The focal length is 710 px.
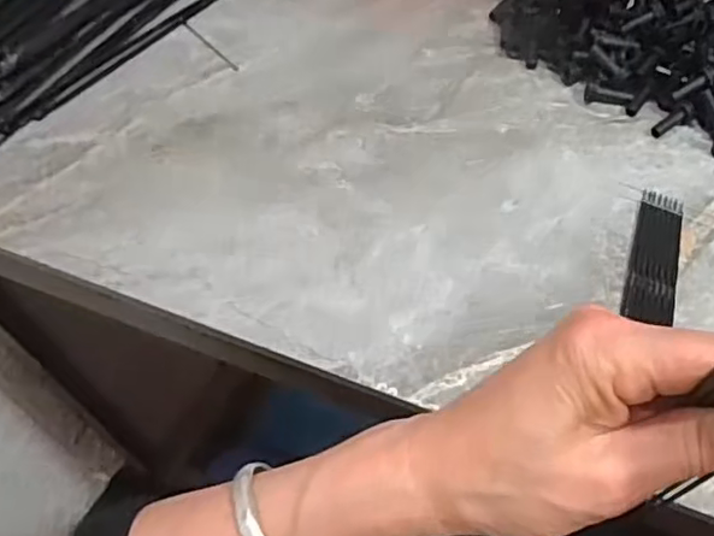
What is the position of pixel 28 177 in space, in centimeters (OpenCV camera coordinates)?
(-21.9, -6.2, 54.9)

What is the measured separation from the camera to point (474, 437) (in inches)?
8.76

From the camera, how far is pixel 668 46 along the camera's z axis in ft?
1.773

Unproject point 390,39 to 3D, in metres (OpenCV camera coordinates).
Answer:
(0.033, -0.194, 0.612)

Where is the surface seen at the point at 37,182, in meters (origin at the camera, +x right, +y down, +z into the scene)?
(-0.212, -0.058, 0.546)

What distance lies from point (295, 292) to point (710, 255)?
0.926 feet

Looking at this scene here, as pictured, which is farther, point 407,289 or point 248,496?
point 407,289

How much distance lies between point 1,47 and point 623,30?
49.0 centimetres

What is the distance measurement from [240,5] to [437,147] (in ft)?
0.777

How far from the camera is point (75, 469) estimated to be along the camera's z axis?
93.5 centimetres

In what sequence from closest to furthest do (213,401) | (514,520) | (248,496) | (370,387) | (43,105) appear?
(514,520) < (248,496) < (370,387) < (43,105) < (213,401)

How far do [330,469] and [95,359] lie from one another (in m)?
0.712

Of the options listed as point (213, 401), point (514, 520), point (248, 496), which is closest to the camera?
point (514, 520)

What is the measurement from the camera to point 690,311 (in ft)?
1.406

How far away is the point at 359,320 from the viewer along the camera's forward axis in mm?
454

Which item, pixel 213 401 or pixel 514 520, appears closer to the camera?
pixel 514 520

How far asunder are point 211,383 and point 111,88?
57.4 centimetres

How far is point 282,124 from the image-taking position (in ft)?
1.848

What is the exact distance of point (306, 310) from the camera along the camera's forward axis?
464 millimetres

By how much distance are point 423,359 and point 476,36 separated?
1.049 feet

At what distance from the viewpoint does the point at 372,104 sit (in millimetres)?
569

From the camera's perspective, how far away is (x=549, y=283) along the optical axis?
0.453 meters

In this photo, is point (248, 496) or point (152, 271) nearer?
point (248, 496)
